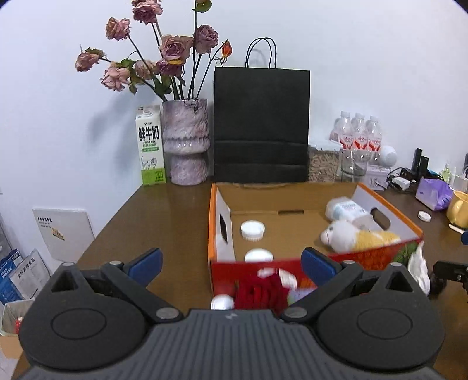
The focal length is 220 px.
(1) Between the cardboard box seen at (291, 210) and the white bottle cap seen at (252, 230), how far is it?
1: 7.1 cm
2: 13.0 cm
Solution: 2
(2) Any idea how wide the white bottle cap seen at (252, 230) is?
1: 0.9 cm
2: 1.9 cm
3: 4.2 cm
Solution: 3
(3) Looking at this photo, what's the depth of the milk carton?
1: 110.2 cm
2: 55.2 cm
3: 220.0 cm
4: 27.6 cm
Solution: 2
